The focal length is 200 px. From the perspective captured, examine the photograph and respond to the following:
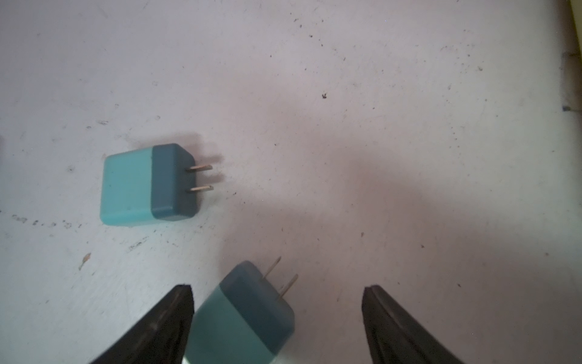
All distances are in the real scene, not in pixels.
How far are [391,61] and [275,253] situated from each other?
157 mm

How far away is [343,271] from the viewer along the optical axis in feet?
0.402

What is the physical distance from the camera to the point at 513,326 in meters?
0.113

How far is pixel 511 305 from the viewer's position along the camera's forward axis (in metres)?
0.115

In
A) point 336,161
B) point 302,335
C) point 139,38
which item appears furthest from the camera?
point 139,38

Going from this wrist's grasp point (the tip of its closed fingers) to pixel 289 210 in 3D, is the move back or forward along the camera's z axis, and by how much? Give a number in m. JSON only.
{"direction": "forward", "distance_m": 0.036}

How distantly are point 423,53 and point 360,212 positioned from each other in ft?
0.421

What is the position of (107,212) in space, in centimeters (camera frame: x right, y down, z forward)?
(-9.7, 1.6, 11.3)

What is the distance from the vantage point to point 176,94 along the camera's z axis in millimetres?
153

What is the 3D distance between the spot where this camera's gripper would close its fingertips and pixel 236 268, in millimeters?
29

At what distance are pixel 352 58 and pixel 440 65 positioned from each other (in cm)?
6.6

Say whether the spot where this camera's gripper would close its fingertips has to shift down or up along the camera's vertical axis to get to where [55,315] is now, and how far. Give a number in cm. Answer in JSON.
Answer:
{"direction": "down", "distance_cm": 2.4}

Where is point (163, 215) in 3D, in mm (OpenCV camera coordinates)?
(-67, 18, 115)

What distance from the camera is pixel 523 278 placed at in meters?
0.118

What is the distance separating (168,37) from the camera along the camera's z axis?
16.7cm

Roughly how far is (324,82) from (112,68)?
167 mm

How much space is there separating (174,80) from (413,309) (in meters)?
0.215

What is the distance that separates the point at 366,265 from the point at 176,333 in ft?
0.339

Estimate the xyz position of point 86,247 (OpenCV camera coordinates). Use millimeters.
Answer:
(-125, 39, 130)

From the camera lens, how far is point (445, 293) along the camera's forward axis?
0.118 metres

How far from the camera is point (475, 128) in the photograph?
141 millimetres

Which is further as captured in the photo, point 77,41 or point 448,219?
point 77,41

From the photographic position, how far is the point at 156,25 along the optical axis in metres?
0.170

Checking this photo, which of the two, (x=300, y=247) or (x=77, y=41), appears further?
(x=77, y=41)

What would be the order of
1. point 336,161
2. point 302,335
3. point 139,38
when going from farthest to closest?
1. point 139,38
2. point 336,161
3. point 302,335

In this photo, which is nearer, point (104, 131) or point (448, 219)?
point (448, 219)

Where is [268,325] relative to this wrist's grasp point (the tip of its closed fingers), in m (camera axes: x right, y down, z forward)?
(-0.008, 0.015, 0.004)
